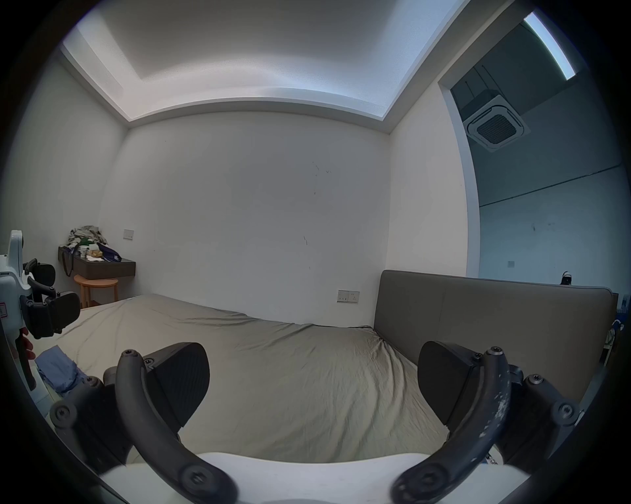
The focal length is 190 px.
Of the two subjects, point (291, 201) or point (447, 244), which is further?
point (291, 201)

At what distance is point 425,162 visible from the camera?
3.353 feet

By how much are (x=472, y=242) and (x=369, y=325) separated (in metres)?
1.048

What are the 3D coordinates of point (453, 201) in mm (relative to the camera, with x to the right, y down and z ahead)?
(720, -267, 784)

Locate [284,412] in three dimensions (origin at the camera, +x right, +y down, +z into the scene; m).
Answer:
(-0.101, 0.517, 0.451)

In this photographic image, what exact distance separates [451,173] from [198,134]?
2.088 meters

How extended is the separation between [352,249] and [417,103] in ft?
4.446

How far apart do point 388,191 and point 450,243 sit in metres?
0.875

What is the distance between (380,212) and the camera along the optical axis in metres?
1.499

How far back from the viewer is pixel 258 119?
1.419m

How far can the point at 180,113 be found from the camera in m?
1.261

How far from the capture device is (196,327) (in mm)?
921

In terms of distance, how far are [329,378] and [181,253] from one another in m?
1.439

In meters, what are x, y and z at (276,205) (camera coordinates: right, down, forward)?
(-0.310, -0.368, 1.411)

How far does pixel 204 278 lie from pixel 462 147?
197.9cm

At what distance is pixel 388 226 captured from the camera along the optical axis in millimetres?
1501

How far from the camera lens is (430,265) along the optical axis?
0.935 m

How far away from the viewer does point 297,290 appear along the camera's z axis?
140.1cm

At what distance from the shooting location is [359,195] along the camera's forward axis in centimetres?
148.7

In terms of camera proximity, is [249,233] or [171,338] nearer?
[171,338]

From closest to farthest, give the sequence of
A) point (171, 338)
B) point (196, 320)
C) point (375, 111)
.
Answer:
point (171, 338) < point (196, 320) < point (375, 111)

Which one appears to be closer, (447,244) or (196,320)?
(447,244)

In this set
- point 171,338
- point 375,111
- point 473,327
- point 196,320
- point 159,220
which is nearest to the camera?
point 473,327
